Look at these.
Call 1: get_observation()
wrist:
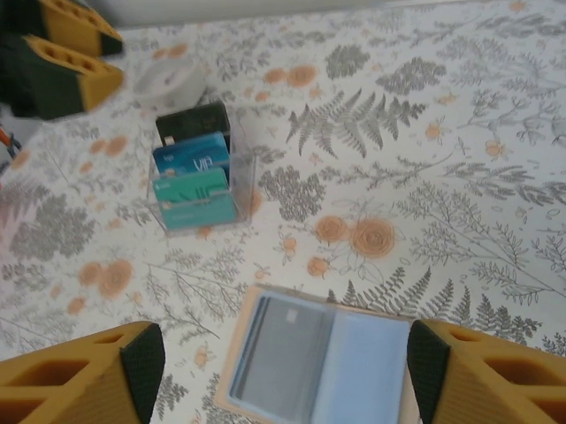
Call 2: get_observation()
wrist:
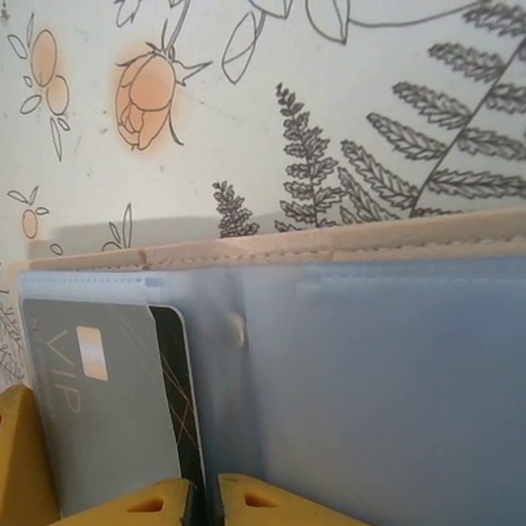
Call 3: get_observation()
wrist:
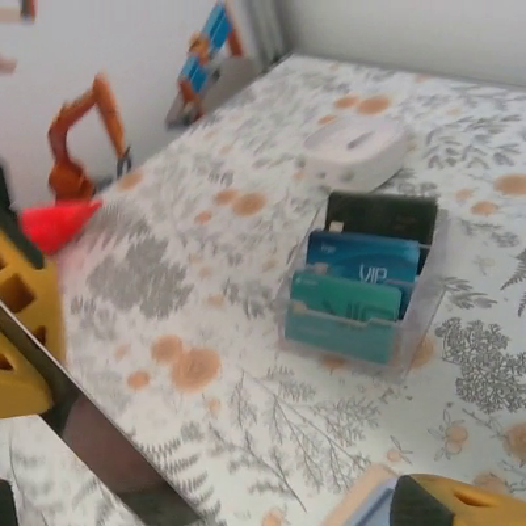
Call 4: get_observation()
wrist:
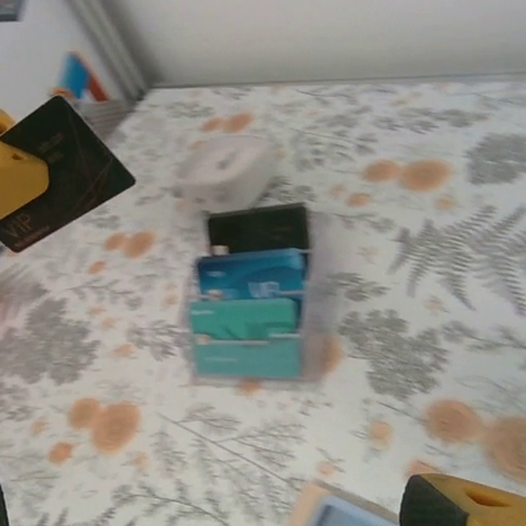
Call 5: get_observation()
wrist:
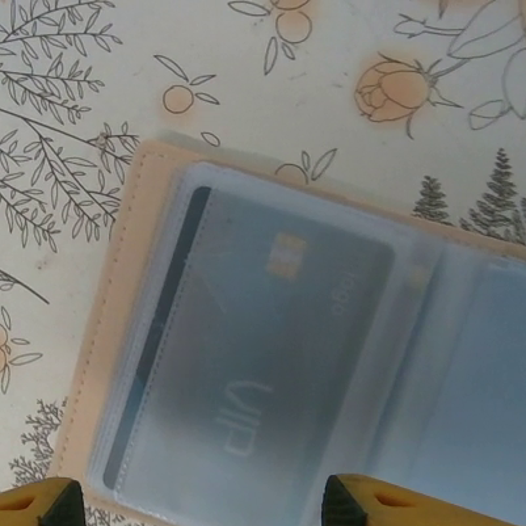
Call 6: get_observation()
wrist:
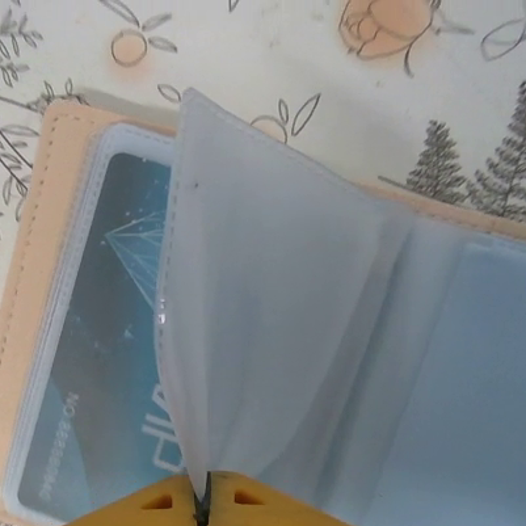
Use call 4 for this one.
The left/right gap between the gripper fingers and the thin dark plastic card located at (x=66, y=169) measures 64 mm left.
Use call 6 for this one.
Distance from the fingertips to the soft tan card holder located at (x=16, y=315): 69 mm.
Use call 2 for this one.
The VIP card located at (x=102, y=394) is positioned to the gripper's left.
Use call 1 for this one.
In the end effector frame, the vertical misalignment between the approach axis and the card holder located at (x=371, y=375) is 156 mm down.
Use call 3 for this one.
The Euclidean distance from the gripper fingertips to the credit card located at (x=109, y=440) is 56 mm.
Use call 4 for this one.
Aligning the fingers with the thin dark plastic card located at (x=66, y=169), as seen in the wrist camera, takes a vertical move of 25 mm up.
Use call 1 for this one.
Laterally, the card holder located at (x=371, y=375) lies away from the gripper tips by 66 mm right.
